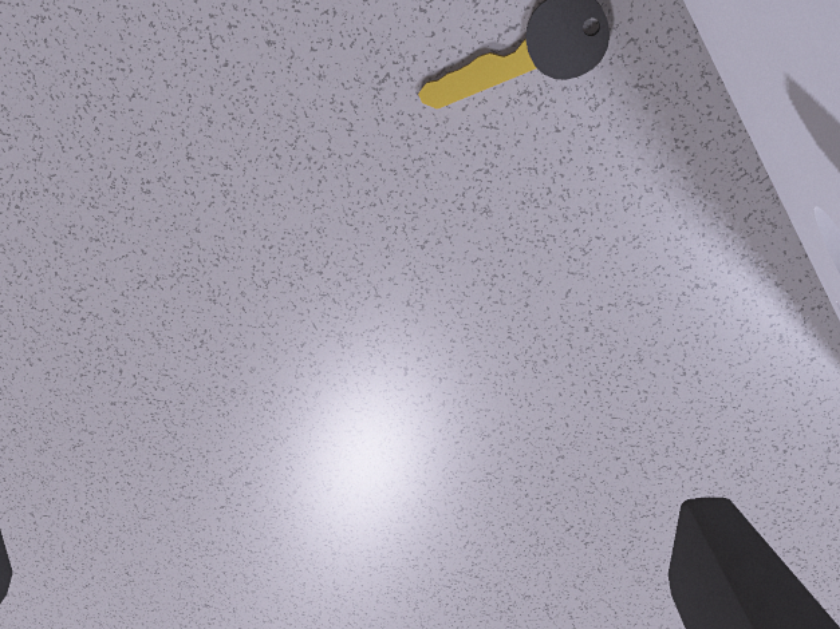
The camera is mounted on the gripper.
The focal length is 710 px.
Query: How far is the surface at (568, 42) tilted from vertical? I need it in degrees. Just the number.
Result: 90
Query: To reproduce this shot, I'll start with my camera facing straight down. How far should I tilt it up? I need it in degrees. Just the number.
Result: 32
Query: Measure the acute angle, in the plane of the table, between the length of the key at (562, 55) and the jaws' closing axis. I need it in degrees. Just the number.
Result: 33
